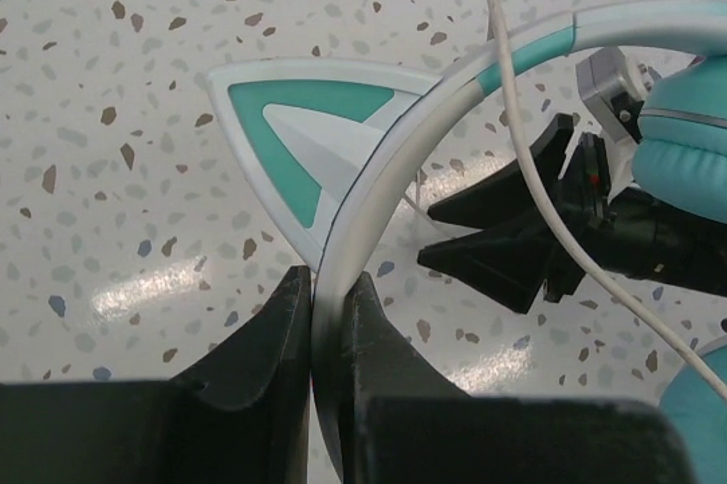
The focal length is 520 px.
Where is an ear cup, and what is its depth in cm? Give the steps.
Location: (707, 160)
Opposite edges: (706, 61), (706, 216)
Apparent size = 216 − 61 = 155 px
Physical size ≈ 3.7 cm
Depth = focal length × physical size / apparent size = 520 × 3.7 / 155 = 12.4 cm
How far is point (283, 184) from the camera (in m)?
0.122
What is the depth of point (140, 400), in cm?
3.7
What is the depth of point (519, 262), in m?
0.325
